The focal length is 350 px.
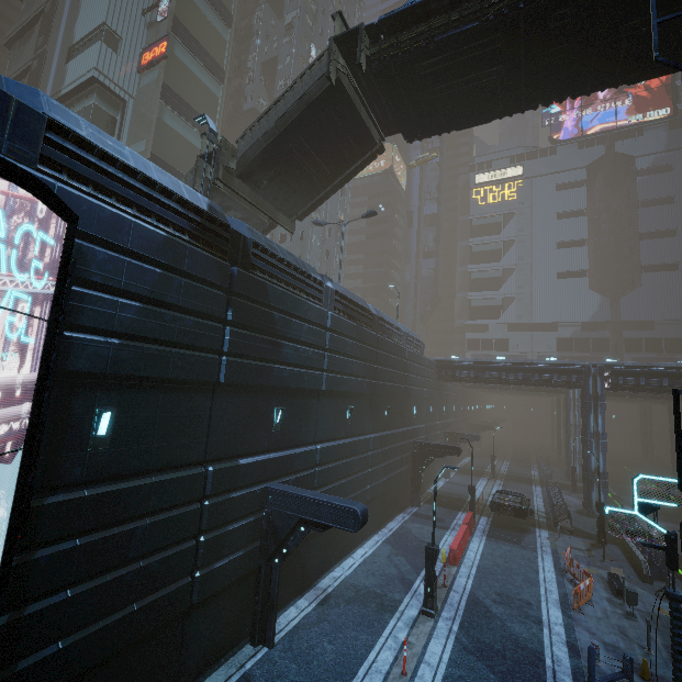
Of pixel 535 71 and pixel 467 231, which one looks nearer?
pixel 535 71

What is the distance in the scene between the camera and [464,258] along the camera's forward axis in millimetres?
78653

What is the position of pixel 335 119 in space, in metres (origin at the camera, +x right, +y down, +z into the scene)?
(-0.24, -9.61, 15.19)

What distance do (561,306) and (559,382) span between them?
142 ft

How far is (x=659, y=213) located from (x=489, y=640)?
77.1 m

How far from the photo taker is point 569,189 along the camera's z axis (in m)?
68.4

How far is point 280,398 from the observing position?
13205 millimetres

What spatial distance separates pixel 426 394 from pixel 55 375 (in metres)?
28.4

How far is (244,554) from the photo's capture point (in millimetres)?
11218

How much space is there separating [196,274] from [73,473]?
5356 millimetres

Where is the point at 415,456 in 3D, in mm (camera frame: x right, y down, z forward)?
(5820, 8971, 27420)

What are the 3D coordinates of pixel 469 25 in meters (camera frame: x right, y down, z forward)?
(4.12, -10.10, 11.26)

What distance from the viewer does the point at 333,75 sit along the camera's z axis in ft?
42.8

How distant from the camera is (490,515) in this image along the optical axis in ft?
86.6

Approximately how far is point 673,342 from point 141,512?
3047 inches

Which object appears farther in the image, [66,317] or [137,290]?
[137,290]

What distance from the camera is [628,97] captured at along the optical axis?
217 ft

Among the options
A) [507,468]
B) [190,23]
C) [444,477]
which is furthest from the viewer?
[507,468]

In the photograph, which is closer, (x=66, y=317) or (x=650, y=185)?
(x=66, y=317)

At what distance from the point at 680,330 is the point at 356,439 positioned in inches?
2656

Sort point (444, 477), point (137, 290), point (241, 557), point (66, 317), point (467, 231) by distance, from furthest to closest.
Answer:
point (467, 231) → point (444, 477) → point (241, 557) → point (137, 290) → point (66, 317)

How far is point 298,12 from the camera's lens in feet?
137

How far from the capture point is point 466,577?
55.5 feet
